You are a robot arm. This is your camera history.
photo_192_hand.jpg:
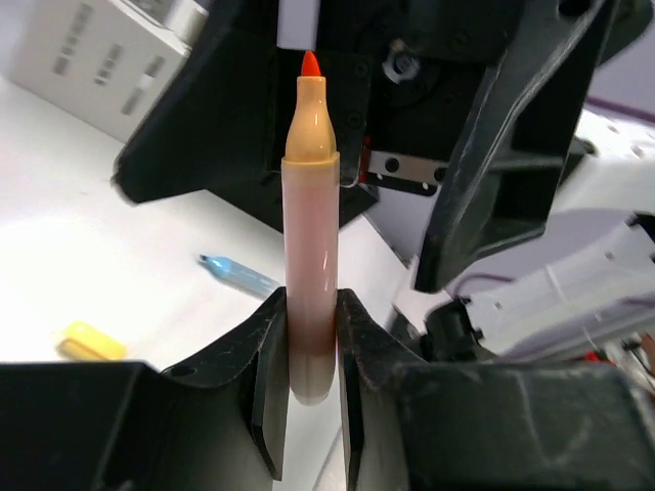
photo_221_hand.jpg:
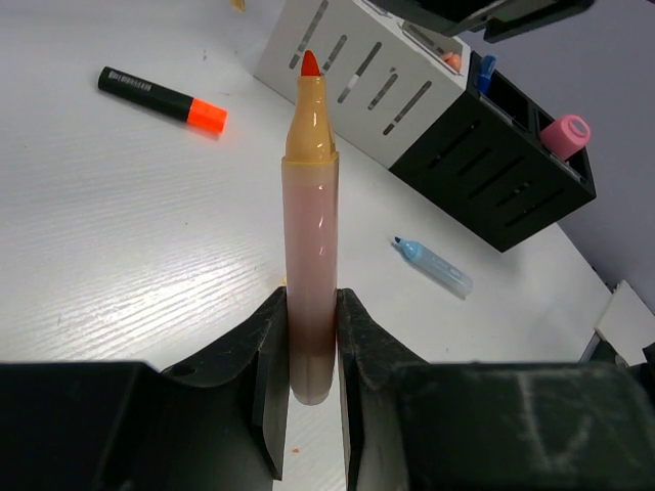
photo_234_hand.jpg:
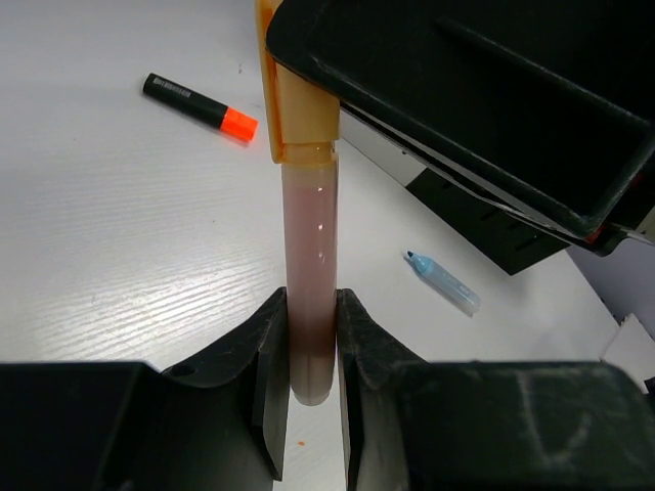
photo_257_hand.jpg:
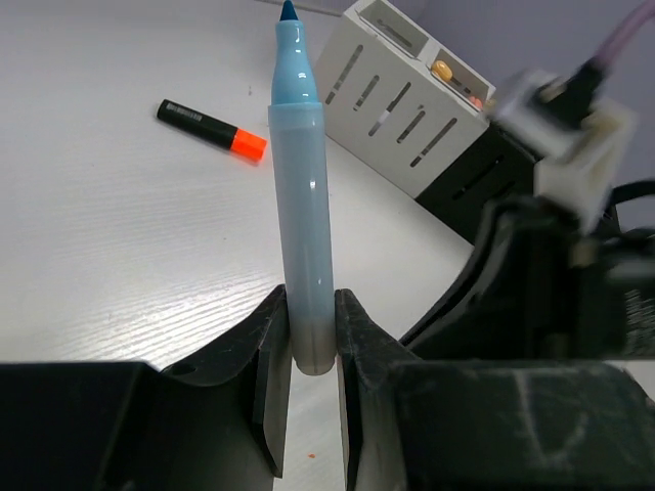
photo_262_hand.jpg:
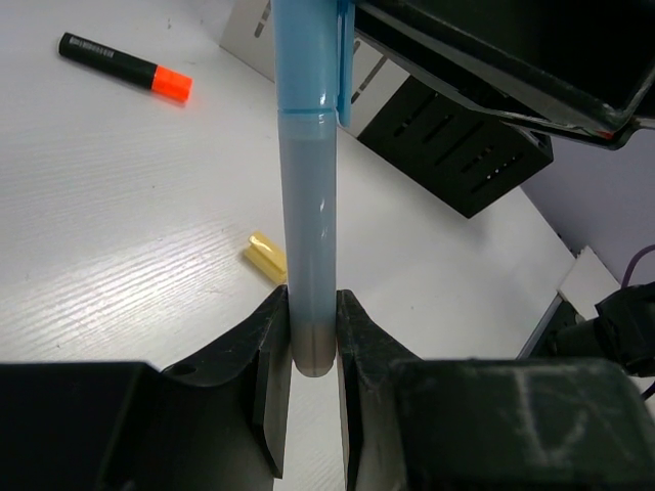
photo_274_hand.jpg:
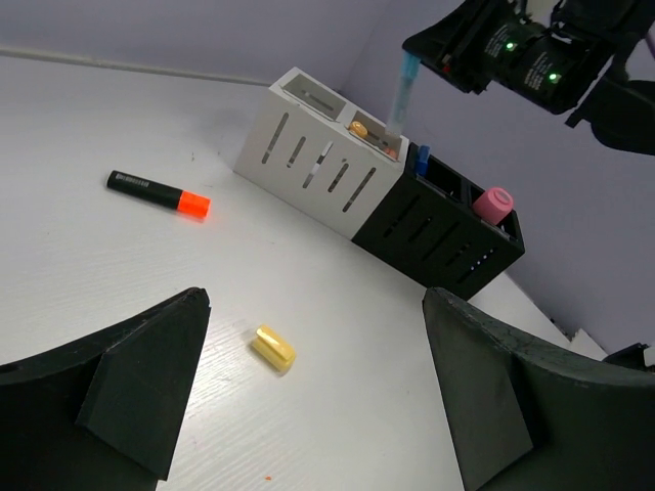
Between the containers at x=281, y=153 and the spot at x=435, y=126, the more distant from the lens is the spot at x=435, y=126.
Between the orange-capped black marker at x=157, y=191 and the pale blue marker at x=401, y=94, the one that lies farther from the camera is the pale blue marker.
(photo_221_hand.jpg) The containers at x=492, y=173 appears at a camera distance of 442 millimeters.
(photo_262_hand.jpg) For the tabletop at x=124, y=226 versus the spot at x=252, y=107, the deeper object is the spot at x=252, y=107.
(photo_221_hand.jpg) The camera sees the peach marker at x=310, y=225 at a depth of 106 millimeters.
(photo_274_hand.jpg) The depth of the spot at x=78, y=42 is 546 millimeters.
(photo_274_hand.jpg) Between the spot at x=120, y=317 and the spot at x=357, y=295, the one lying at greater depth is the spot at x=357, y=295.
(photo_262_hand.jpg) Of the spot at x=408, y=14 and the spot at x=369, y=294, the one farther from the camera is the spot at x=369, y=294.
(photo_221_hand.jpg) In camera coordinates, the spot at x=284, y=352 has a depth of 86 millimeters.
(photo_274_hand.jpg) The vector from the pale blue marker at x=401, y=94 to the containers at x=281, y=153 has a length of 165 millimeters.
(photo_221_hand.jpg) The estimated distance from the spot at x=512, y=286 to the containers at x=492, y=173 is 149 millimeters.
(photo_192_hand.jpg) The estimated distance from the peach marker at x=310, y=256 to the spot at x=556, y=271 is 404 millimeters.
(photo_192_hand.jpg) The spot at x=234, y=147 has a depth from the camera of 151 millimeters.
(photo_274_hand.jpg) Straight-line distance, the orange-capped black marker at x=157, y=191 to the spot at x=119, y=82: 231 millimeters.
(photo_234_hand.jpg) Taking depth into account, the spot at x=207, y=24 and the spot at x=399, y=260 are 346 millimeters apart.
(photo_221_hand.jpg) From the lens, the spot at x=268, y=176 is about 378 millimeters away.
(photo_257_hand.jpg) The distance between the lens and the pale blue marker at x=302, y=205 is 112 millimeters.
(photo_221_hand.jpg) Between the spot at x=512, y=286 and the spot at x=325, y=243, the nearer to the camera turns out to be the spot at x=325, y=243.
